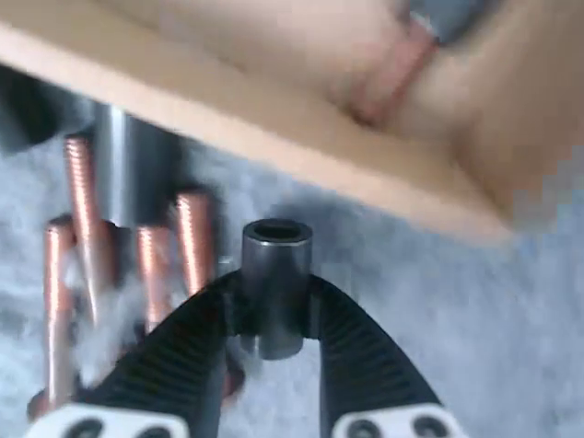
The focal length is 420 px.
- Length of the straight line joining point x=283, y=292 and point x=197, y=22? (Unit: centimetres)
= 7.2
- Length of the straight line joining point x=143, y=422 and point x=396, y=323? (Unit: centimetres)
= 9.3
- Length of the straight line joining point x=291, y=222 and point x=504, y=425? (Unit: centimetres)
= 12.3
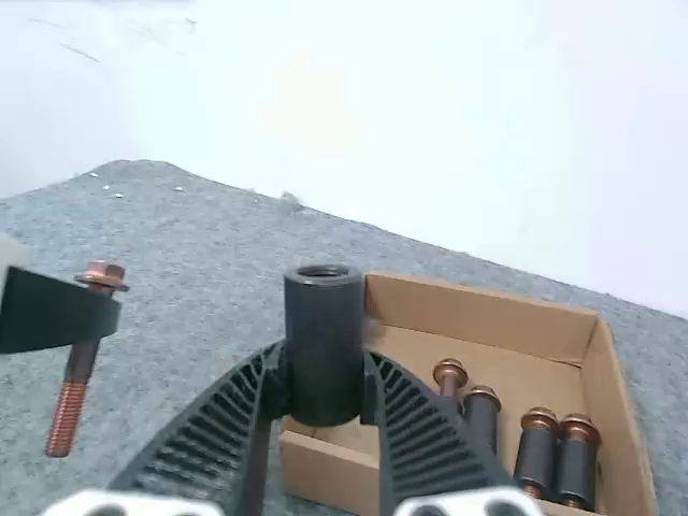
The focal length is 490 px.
- Length of the straight line joining point x=542, y=252 and point x=676, y=450? (Unit: centimetres)
= 20.1
- Length of the straight line joining point x=588, y=314 and point x=98, y=416? (Unit: centimetres)
= 30.1
- Length of the straight line joining point x=30, y=108 and point x=51, y=227? (Unit: centimetres)
= 33.1
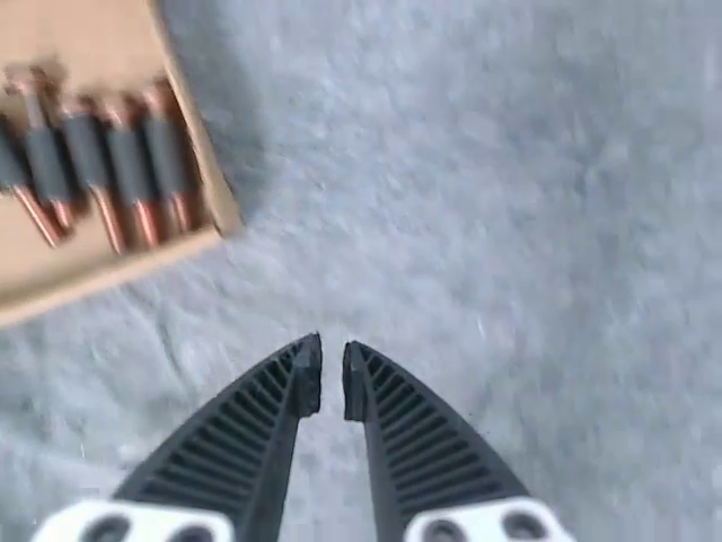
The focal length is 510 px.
- Length of the straight line joining point x=131, y=436 and point x=442, y=274? (Unit: centimetres)
= 18.7
- Length of the straight line joining point x=173, y=138 and point x=577, y=168? (Unit: centimetres)
= 19.4
- Length of the straight line joining point x=368, y=309 and point x=176, y=466? (Unit: centimetres)
= 17.6
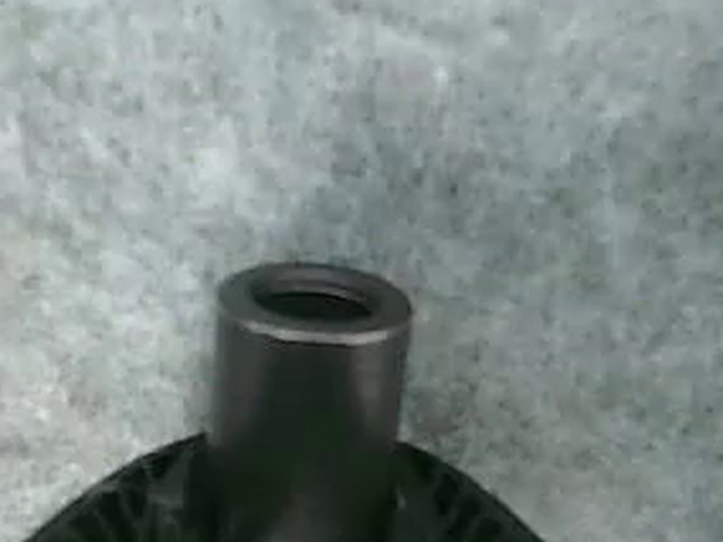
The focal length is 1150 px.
- Length of the straight line joining point x=11, y=451 and point x=540, y=125? (Unit: centimetres)
= 6.5
- Length of the straight line joining point x=525, y=337 and point x=47, y=344? (Unit: centimetres)
= 4.9
- Length of the straight line joining point x=80, y=1 and point x=120, y=29? (Unit: centimetres)
= 0.4
